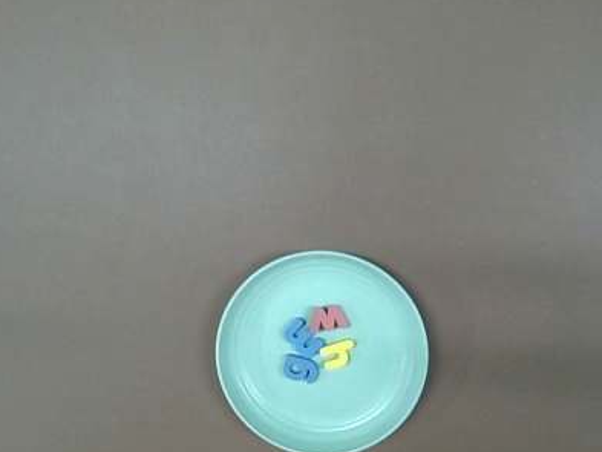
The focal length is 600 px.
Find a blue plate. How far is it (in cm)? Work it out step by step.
Location: (334, 399)
Edge pixels: (216, 353), (428, 353)
Apparent span = 428 - 216 = 212 px
True span ~ 20.0 cm
Distance from the camera = focal length * true span / apparent span = 600 * 20.0 / 212 = 56.6 cm
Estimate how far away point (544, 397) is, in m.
0.58
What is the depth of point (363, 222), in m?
0.56
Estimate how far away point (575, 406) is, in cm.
58.4
